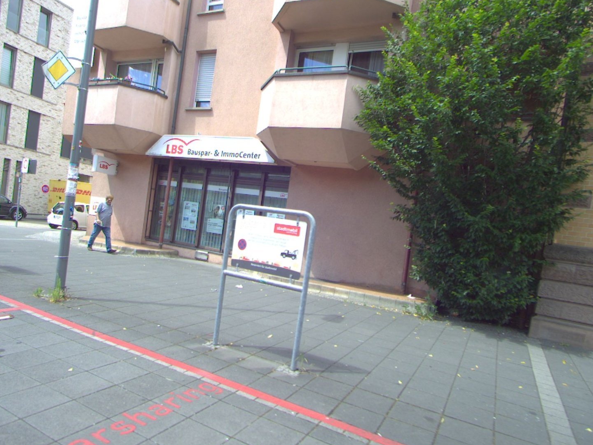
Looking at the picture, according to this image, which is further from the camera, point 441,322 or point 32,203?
point 32,203

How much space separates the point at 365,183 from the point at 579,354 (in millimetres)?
5339

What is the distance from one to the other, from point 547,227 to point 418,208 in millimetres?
2094

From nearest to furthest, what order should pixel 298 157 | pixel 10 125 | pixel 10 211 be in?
pixel 298 157, pixel 10 211, pixel 10 125

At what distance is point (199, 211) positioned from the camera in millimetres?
12401

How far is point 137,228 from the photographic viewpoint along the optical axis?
13085 millimetres

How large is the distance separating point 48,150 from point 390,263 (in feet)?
88.8

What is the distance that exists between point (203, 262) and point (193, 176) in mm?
2662

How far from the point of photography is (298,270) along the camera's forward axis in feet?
14.1

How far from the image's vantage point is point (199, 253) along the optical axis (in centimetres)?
1217

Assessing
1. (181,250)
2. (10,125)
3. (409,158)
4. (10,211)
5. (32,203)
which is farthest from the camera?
(32,203)

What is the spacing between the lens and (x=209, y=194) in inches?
501

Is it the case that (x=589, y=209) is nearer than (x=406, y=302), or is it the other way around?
(x=589, y=209)

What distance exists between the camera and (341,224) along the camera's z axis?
1031 cm

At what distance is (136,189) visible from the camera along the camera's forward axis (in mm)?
13218

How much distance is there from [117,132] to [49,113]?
794 inches

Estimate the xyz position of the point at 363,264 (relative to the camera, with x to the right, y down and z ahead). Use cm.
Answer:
(161, 99, 1005)

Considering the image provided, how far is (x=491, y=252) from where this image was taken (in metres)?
7.25

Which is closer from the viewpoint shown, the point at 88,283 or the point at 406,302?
the point at 88,283

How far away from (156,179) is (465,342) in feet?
34.4

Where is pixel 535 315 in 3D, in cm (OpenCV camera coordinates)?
(496, 188, 880)

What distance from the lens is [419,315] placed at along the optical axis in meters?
8.05

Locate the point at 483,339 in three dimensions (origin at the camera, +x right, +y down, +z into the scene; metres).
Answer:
(3.02, 1.82, 6.78)
